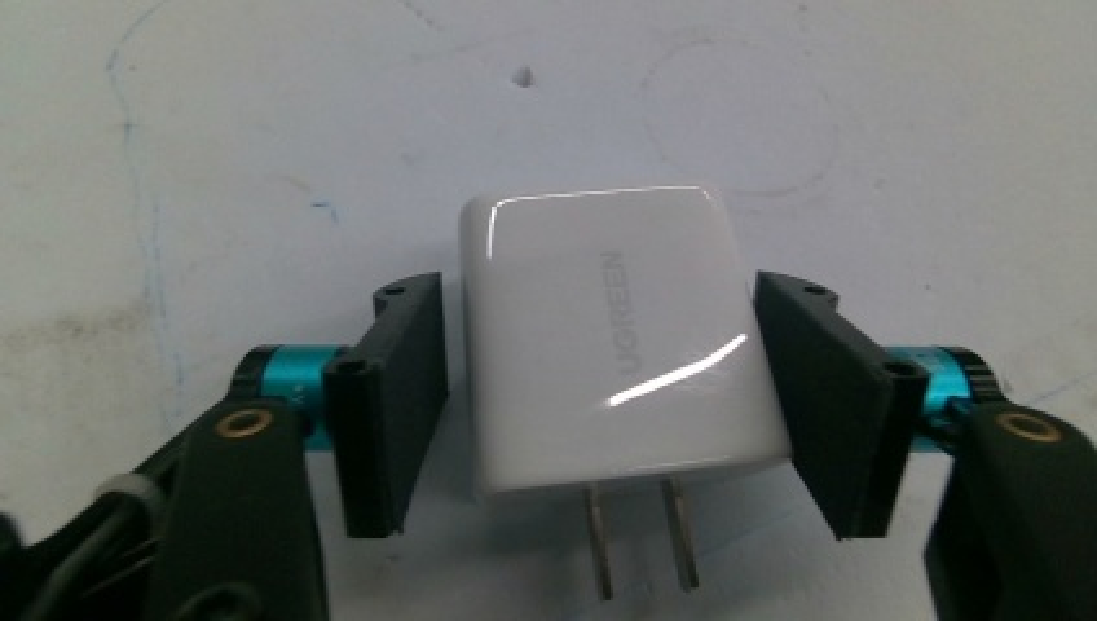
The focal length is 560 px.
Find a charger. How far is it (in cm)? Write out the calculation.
Location: (622, 381)
Endpoints: (471, 402), (768, 380)
Apparent span = √((768 − 471)² + (402 − 380)²) = 298 px
True span ≈ 4.1 cm
Distance from the camera = focal length × true span ÷ apparent span = 560 × 4.1 ÷ 298 = 7.7 cm
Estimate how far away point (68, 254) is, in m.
0.11
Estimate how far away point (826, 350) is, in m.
0.07
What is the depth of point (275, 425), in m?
0.06
